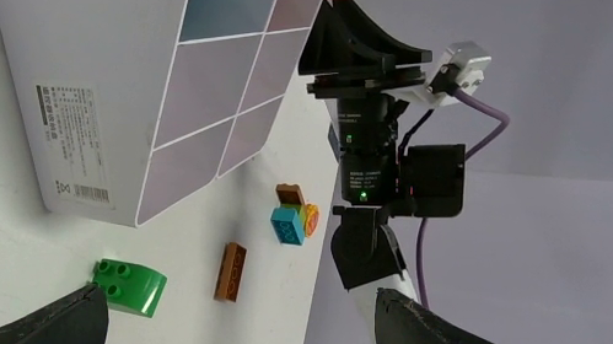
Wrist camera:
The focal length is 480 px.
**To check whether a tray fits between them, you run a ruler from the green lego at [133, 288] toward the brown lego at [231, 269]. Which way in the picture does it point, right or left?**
Right

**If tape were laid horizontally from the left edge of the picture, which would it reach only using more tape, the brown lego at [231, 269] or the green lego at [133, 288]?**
The brown lego

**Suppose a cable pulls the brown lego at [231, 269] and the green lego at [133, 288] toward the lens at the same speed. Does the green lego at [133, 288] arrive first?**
Yes

